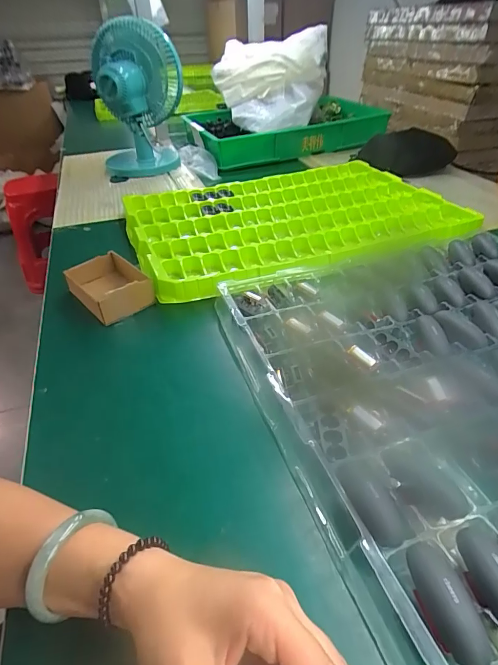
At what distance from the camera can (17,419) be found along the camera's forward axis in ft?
4.608

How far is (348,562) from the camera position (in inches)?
11.02

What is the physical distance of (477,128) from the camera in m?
1.264

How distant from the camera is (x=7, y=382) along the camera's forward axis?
154.4cm

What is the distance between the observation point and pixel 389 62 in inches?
57.00

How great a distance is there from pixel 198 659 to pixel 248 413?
23.7cm

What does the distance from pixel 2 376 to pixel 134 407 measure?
1477mm

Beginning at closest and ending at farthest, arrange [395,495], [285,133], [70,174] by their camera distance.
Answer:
[395,495]
[285,133]
[70,174]

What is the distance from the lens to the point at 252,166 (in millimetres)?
1027

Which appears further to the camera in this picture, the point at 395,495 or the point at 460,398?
the point at 460,398

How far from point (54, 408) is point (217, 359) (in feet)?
0.606

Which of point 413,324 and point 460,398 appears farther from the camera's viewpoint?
point 413,324

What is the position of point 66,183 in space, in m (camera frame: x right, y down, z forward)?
(-0.504, -0.410, 1.055)

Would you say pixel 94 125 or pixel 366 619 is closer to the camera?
pixel 366 619

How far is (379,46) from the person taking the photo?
1.508 meters

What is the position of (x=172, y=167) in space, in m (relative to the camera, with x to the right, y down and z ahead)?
(-0.203, -0.439, 1.020)

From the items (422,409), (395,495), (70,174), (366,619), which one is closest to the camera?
(366,619)

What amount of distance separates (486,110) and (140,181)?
112.2 cm

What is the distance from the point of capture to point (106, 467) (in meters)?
0.356

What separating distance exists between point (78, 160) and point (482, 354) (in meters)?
1.174

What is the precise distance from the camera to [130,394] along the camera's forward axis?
0.438 metres

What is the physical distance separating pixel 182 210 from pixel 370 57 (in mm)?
1346

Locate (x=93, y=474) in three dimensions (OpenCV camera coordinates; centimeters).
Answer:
(-14.1, 12.8, 34.8)
